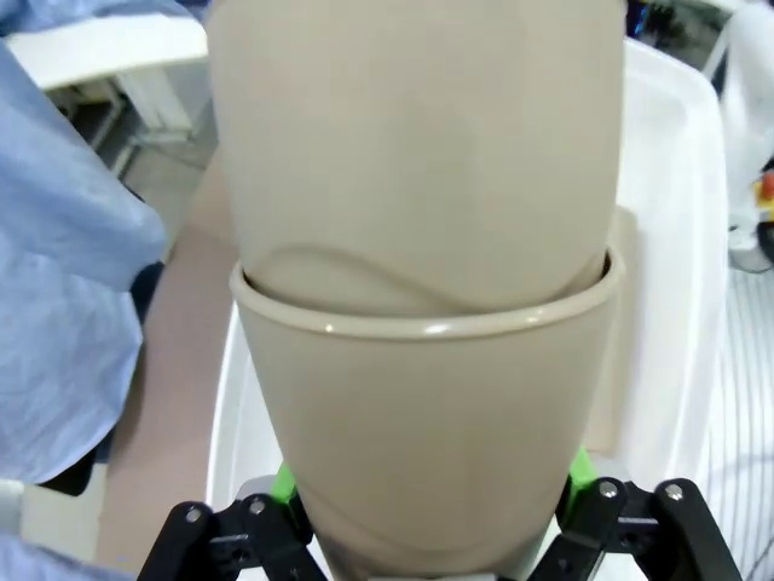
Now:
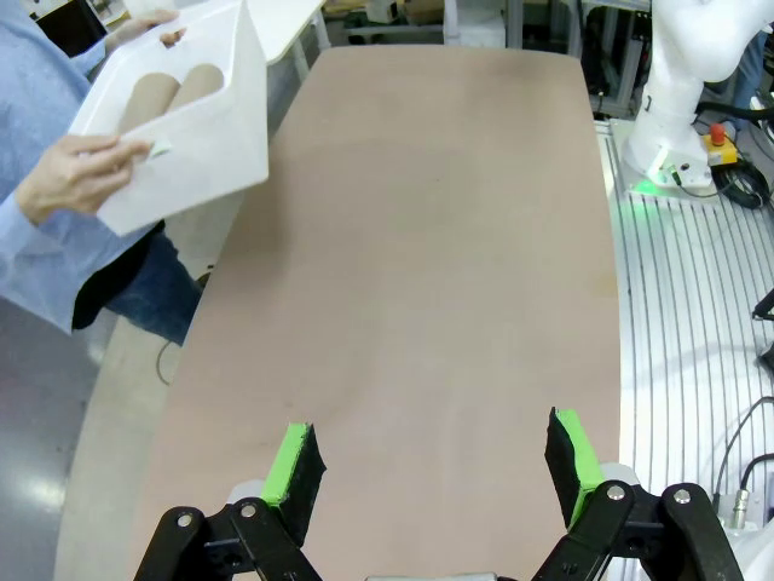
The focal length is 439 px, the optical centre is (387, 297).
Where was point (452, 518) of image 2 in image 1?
out of view
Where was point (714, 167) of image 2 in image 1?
[760, 225]
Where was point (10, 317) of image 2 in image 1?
out of view
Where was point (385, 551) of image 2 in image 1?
out of view
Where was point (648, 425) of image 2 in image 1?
hidden
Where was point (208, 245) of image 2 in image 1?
hidden
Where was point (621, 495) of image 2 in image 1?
on the gripper
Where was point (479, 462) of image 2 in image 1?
out of view
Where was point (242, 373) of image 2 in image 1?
hidden
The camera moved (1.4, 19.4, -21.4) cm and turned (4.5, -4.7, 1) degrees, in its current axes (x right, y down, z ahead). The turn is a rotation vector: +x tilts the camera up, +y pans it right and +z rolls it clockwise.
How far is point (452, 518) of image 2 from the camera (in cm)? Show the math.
Match in image 1: out of view, so can't triangulate
Depth by eye ~ 44.7 cm
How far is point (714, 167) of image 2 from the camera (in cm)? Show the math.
Match in image 1: (760, 225)
Lens distortion: too large to triangulate
Depth by eye ~ 79.2 cm
